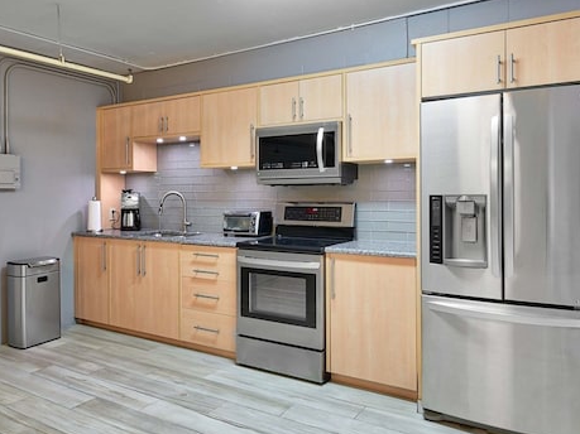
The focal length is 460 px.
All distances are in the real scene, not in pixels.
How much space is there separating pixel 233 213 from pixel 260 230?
31 cm

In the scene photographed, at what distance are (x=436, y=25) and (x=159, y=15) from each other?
210 cm

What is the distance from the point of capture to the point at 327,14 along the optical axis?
3.47 metres

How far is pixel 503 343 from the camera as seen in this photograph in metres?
2.59

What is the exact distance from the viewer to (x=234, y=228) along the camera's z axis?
4.21 metres

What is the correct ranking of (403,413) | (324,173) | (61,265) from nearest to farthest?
(403,413)
(324,173)
(61,265)

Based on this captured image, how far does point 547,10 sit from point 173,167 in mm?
3537

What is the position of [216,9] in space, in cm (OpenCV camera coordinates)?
(-54, -153, 334)

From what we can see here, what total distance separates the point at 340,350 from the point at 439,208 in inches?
49.0

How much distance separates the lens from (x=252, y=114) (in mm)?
3897

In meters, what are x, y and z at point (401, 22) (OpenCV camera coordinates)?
(0.87, -1.53, 3.59)

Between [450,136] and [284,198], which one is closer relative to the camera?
[450,136]

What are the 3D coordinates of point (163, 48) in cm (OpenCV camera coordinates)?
(-118, -157, 422)

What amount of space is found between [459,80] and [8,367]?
12.7ft

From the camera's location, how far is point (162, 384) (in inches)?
132

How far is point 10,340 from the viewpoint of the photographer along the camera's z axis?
13.5ft

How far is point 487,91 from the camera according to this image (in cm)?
263

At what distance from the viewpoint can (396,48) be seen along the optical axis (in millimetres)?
3633

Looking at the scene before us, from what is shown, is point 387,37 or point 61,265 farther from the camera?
point 61,265

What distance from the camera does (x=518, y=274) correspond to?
8.34 ft

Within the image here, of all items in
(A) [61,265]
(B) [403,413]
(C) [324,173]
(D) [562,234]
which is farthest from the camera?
(A) [61,265]

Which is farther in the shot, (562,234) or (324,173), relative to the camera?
(324,173)

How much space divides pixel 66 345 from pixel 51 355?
26 cm
